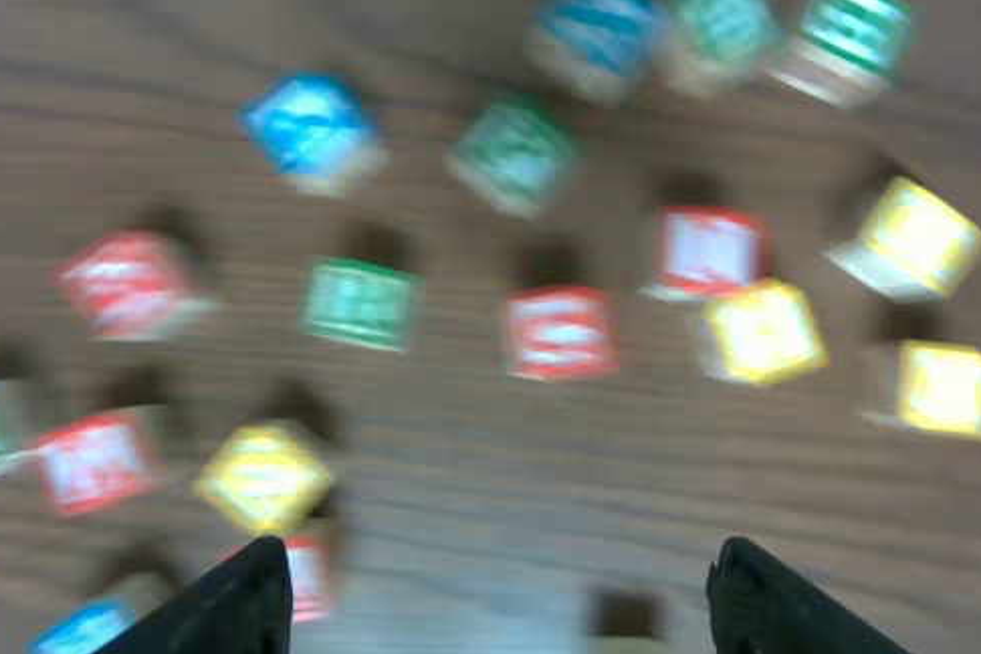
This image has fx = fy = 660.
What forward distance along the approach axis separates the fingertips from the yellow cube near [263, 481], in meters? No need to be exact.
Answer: 0.12 m.
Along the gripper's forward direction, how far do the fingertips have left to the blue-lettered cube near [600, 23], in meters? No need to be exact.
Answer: 0.19 m.
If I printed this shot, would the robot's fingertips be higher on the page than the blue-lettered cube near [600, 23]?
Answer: No.
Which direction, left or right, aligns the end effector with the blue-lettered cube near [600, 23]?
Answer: Right.
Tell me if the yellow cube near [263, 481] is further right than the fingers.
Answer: No.
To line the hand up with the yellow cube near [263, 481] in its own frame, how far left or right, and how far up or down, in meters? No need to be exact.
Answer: Left 0.08 m and down 0.07 m.
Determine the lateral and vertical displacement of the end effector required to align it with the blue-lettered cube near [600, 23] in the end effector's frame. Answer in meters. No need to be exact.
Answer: Right 0.04 m and up 0.07 m.
